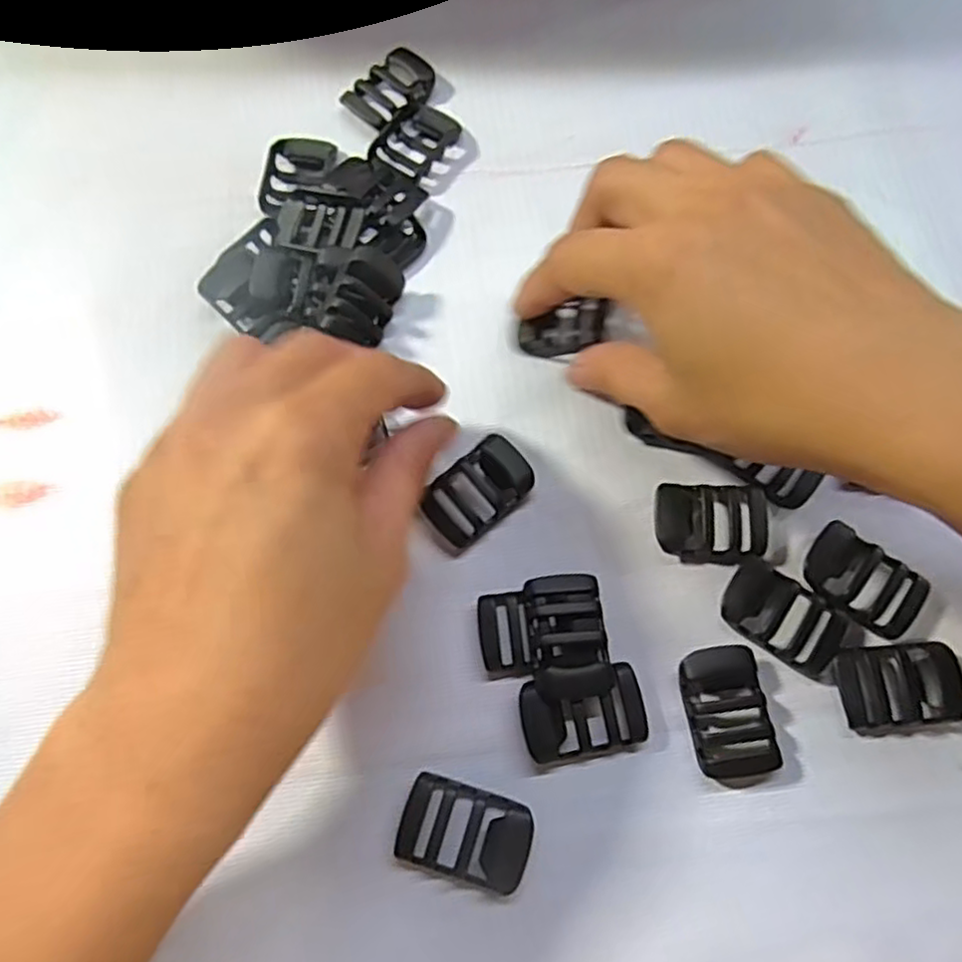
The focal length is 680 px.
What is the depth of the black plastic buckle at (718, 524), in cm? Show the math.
Opposite edges: (654, 524), (769, 524)
Physical size ≈ 3.9 cm
Apparent size = 769 − 654 = 115 px
Distance from the camera = focal length × physical size ÷ apparent size = 680 × 3.9 ÷ 115 = 23.1 cm
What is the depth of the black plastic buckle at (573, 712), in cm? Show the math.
Opposite edges: (521, 725), (642, 698)
Physical size ≈ 3.9 cm
Apparent size = √((642 − 521)² + (725 − 698)²) = 124 px
Distance from the camera = focal length × physical size ÷ apparent size = 680 × 3.9 ÷ 124 = 21.4 cm
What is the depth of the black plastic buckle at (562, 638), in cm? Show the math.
Opposite edges: (554, 575), (578, 700)
Physical size ≈ 4.1 cm
Apparent size = √((578 − 554)² + (700 − 575)²) = 127 px
Distance from the camera = focal length × physical size ÷ apparent size = 680 × 4.1 ÷ 127 = 22.0 cm
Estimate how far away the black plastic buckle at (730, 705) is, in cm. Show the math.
Opposite edges: (711, 647), (744, 779)
Physical size ≈ 4.3 cm
Apparent size = √((744 − 711)² + (779 − 647)²) = 136 px
Distance from the camera = focal length × physical size ÷ apparent size = 680 × 4.3 ÷ 136 = 21.5 cm
